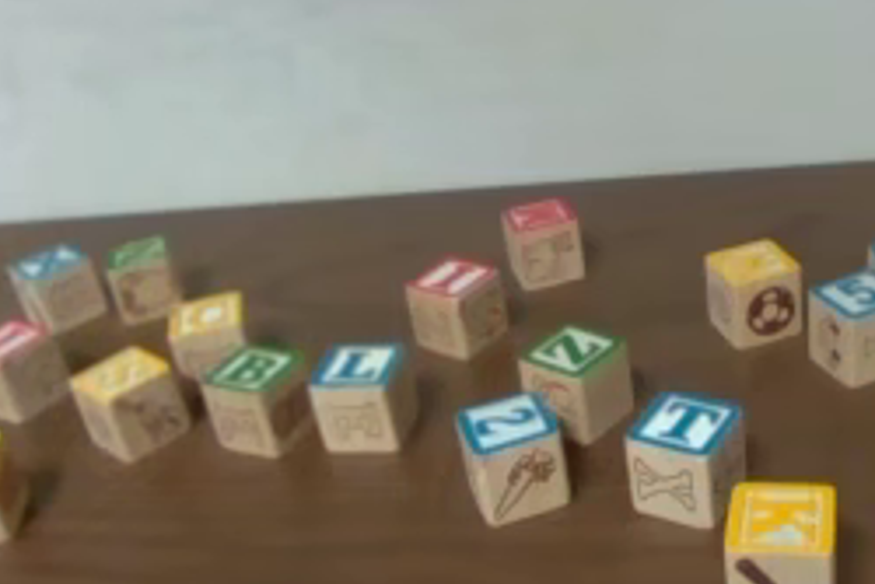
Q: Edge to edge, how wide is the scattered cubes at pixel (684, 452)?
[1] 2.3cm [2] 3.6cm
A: 2
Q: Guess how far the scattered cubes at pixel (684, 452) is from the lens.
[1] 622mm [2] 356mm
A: 2
